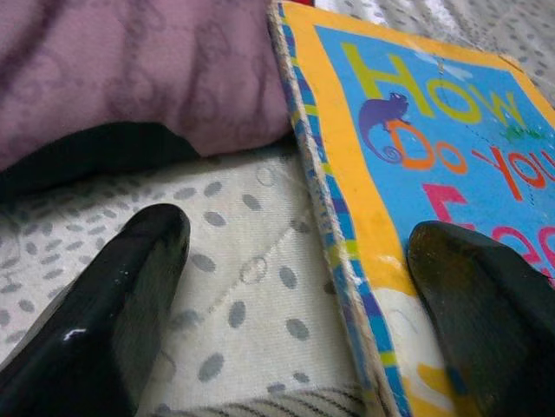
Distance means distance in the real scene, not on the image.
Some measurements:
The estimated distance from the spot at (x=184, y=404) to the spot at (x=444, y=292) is 70mm.
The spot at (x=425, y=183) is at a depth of 130mm.
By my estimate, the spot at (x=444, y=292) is 81mm from the camera.
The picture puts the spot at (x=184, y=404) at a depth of 89mm.
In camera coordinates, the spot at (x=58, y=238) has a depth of 113mm.
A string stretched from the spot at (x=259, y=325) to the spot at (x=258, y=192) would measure 51mm.
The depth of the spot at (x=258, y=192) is 136mm.
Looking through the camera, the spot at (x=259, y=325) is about 105mm away.
